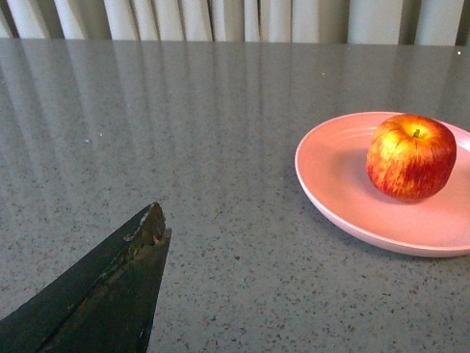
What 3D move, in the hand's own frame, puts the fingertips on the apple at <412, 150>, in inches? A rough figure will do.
Go 4 inches right, 4 inches down and 7 inches forward.

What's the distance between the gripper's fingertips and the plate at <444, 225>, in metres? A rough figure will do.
My estimate: 0.25 metres.

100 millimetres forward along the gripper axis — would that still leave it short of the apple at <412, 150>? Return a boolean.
True

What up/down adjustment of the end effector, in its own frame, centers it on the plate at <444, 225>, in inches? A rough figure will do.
Go 6 inches down.

